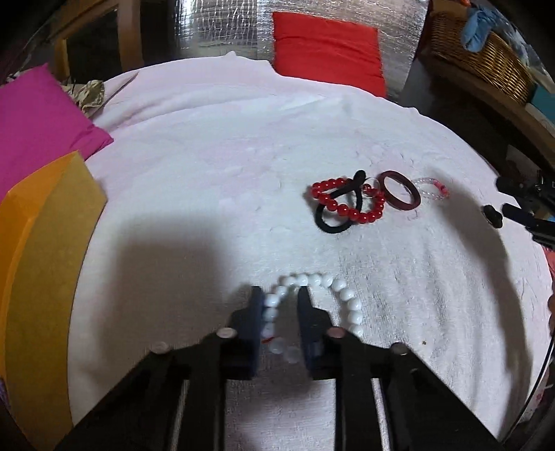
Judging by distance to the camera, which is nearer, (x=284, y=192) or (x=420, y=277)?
(x=420, y=277)

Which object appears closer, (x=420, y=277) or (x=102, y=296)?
(x=102, y=296)

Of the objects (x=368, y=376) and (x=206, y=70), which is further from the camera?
(x=206, y=70)

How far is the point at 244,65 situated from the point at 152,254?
17.78 inches

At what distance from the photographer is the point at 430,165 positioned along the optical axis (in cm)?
23.7

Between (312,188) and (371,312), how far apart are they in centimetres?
10.7

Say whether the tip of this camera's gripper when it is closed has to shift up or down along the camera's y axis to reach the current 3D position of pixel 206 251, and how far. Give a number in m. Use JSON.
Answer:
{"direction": "up", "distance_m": 0.026}

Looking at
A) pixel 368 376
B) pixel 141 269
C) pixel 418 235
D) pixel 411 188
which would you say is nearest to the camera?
pixel 368 376

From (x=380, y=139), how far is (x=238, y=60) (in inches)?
14.60

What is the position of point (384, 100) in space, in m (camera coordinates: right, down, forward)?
(0.295, -0.380, 0.439)

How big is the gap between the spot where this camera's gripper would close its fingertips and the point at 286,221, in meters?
0.056

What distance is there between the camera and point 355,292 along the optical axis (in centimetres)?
13.0

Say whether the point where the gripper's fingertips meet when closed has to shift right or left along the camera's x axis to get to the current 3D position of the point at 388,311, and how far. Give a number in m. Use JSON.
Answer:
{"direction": "right", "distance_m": 0.074}

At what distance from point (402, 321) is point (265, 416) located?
10.3 centimetres

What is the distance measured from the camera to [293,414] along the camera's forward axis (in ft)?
0.273

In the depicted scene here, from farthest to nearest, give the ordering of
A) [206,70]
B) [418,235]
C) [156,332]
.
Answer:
[206,70]
[418,235]
[156,332]

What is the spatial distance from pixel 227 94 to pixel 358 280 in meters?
0.381

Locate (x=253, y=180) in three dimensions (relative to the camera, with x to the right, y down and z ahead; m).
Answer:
(-0.020, -0.051, 0.182)

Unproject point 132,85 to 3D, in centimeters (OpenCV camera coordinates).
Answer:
(-30.6, -32.4, 28.1)

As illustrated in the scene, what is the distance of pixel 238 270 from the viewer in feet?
0.435

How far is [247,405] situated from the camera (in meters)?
0.085

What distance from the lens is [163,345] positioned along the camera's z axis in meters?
0.070

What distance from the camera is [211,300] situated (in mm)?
119

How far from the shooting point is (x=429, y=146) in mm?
285

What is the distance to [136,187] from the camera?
17.0 cm

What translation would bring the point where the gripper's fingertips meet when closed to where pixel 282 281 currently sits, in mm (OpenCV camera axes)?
(4, -8, 1)

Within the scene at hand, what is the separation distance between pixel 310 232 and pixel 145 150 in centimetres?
22.4
